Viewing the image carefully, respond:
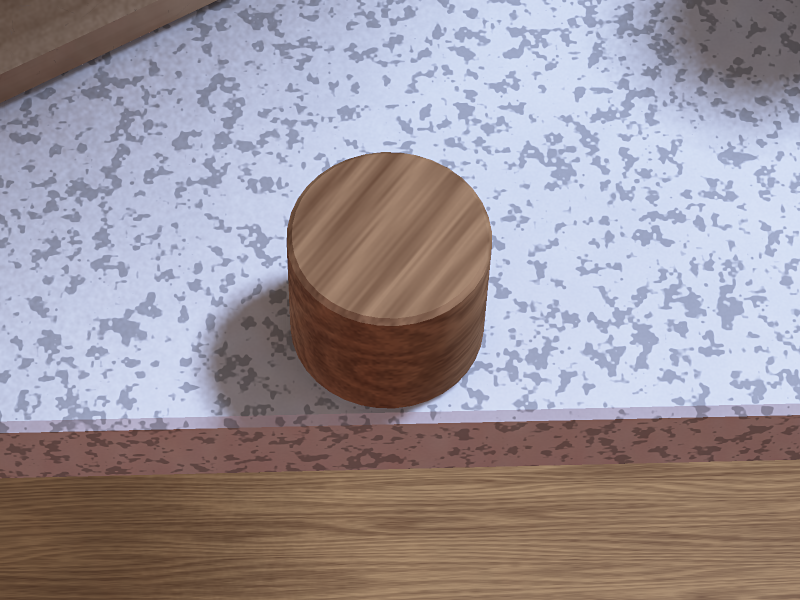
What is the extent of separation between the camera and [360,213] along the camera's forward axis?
1.696 feet

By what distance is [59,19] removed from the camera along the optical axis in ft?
1.89

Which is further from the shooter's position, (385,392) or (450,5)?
(450,5)

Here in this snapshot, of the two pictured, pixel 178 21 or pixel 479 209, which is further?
pixel 178 21

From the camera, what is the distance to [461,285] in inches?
19.99

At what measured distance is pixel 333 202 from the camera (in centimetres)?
51.8

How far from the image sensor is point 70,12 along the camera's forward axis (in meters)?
0.58

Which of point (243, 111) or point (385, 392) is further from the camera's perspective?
point (243, 111)

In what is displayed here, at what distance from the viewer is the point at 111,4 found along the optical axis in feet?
1.90

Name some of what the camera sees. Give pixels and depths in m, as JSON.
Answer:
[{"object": "cylinder", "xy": [388, 278], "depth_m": 0.508}]

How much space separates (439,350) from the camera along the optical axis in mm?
519

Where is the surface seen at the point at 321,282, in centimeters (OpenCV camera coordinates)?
(-1.7, -0.4, 50.8)

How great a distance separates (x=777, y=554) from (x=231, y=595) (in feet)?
1.19

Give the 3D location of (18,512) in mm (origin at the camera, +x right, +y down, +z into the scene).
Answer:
(-255, 142, 1555)

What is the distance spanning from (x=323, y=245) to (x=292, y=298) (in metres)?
0.02

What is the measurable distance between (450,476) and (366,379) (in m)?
1.05

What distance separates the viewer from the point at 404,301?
0.51 m
